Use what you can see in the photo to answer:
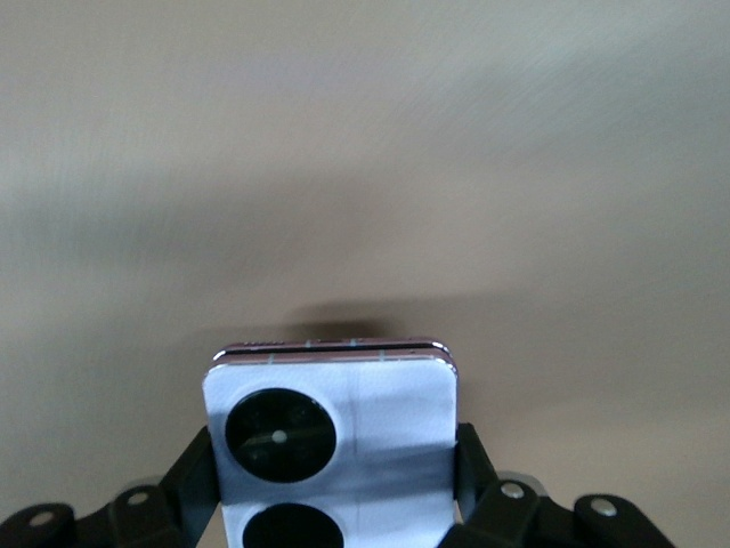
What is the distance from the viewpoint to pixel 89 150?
0.15 metres

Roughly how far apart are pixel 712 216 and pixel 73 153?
9.08 inches

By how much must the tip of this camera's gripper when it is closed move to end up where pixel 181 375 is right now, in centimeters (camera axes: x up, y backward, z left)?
(2.0, -1.0, 6.3)

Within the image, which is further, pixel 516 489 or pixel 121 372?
pixel 121 372

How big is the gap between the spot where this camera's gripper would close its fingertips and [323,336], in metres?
0.04

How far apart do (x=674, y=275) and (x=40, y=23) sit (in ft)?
0.78

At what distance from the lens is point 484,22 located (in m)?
0.14

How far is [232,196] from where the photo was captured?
15.6 cm

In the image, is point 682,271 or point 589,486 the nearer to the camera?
point 682,271

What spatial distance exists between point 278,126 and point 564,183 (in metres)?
0.10

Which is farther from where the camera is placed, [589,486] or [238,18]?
[589,486]

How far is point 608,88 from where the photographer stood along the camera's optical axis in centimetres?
15.0

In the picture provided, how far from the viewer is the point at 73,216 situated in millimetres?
156

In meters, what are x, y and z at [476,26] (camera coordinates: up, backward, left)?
(0.081, -0.143, -0.036)

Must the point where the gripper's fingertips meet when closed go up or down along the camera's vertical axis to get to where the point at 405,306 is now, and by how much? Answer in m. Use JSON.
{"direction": "up", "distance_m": 0.048}

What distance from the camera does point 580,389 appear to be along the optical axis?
0.18 metres

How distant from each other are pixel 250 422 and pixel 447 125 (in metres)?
0.11

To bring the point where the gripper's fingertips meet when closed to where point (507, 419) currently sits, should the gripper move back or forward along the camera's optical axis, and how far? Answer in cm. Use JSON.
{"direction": "forward", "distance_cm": 2.1}

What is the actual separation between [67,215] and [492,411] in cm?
17.9

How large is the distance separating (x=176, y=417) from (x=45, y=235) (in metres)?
0.08

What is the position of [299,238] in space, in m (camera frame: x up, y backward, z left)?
(0.014, -0.161, 0.025)

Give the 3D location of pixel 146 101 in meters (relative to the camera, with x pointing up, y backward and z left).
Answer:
(0.058, -0.146, 0.074)

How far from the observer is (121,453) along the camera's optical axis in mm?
183

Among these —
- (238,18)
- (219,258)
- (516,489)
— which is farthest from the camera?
(219,258)

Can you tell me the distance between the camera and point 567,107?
151mm

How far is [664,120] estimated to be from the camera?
0.502 ft

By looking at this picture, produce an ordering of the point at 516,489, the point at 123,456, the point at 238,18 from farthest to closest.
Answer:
the point at 123,456
the point at 238,18
the point at 516,489
